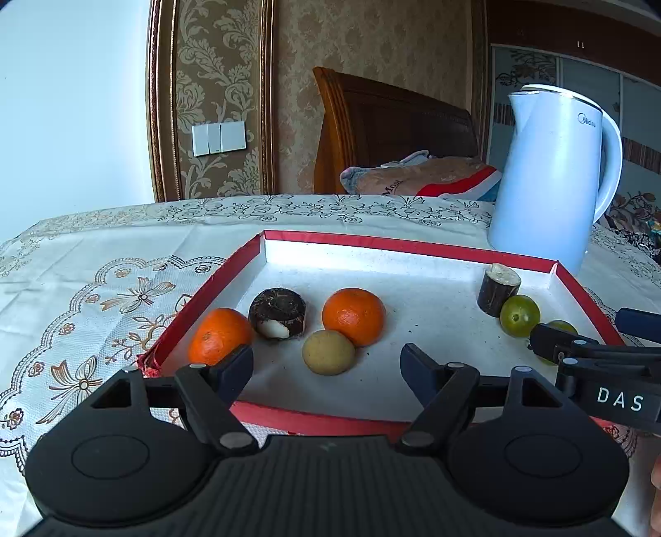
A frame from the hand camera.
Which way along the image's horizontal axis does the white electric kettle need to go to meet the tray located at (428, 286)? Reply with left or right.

Left

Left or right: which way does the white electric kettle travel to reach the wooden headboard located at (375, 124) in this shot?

Left

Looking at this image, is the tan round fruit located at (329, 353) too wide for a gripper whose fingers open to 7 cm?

No

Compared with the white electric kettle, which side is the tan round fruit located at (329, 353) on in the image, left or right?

Left

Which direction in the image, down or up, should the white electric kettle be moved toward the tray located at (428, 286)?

Down

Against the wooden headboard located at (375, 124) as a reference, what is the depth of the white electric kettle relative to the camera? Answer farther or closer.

Closer

